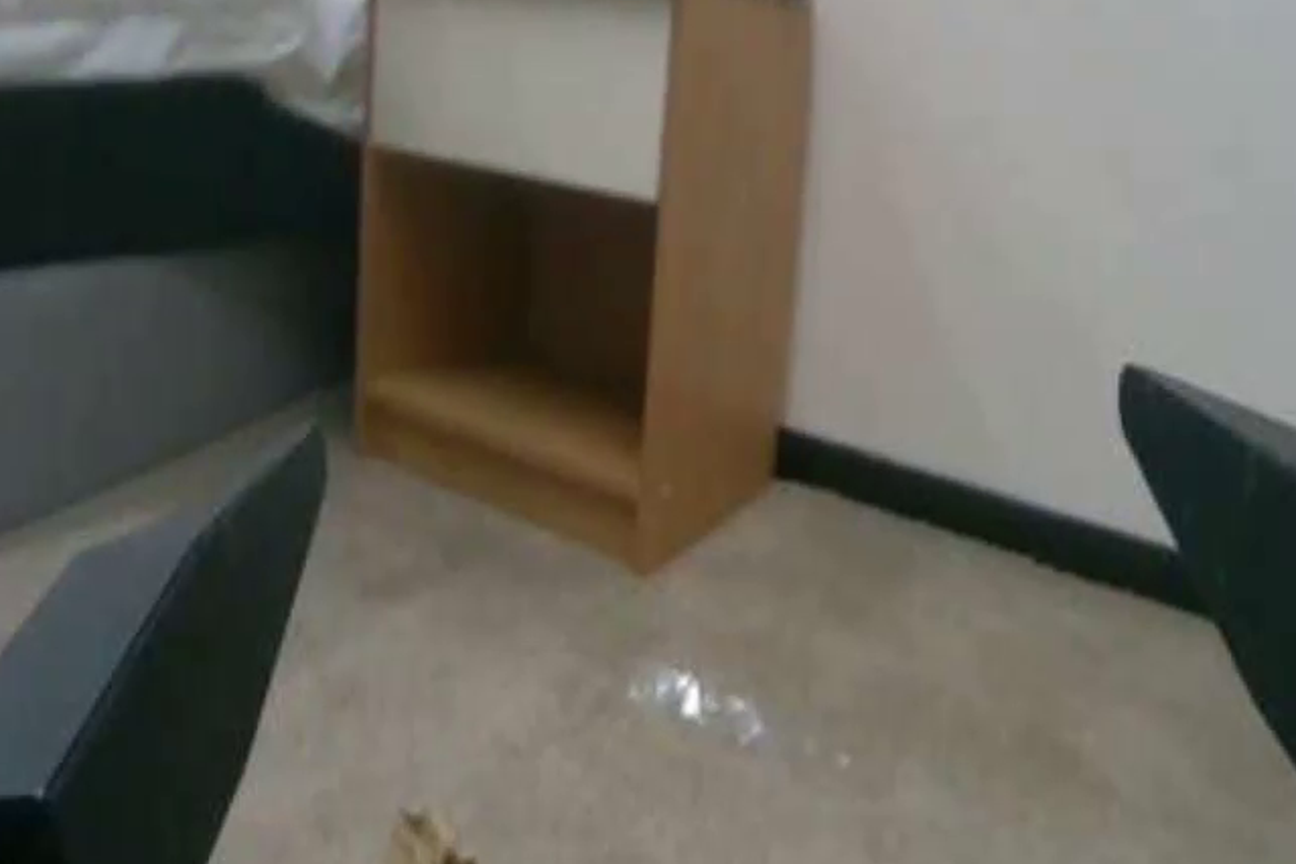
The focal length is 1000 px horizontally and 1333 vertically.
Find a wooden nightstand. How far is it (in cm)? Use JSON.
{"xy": [589, 118], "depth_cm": 94.5}
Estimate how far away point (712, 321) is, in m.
1.033
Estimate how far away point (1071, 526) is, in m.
1.071
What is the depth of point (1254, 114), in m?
0.954
